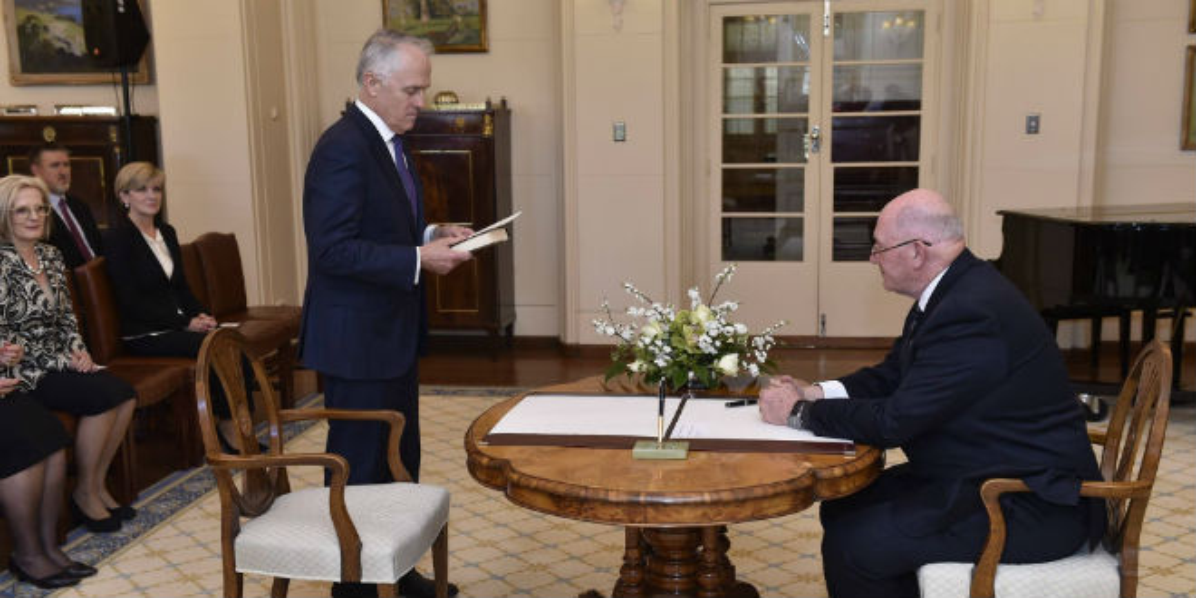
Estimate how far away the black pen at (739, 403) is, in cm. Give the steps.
Opposite edges: (724, 405), (757, 400)
True span across the view ≈ 9.7 cm
Apparent span = √((757 − 724)² + (405 − 400)²) = 33 px
Focal length ≈ 1130 px
Depth = focal length × true span / apparent span = 1130 × 9.7 / 33 = 332.2 cm
